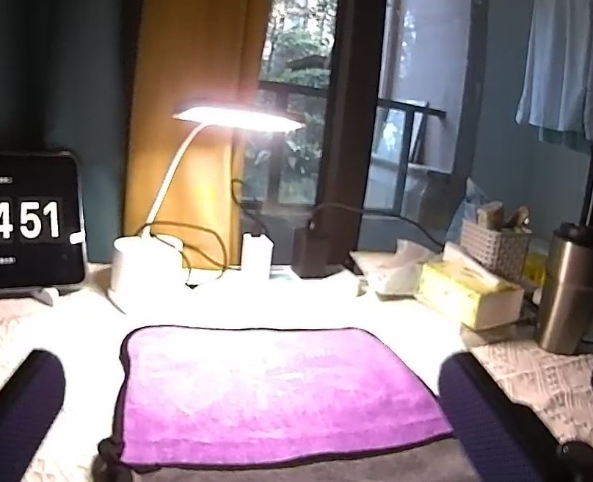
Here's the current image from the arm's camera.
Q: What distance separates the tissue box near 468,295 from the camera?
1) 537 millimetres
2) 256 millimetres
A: 1) 537 millimetres
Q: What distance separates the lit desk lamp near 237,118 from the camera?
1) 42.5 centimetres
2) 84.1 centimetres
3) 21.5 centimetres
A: 1) 42.5 centimetres
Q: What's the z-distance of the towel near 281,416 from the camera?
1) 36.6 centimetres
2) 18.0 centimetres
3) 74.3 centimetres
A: 1) 36.6 centimetres
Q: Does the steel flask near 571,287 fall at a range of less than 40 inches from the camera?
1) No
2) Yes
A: 2) Yes
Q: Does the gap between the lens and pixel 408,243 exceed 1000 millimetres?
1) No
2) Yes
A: 1) No
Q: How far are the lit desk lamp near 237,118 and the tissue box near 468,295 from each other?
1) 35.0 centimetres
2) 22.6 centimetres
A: 1) 35.0 centimetres
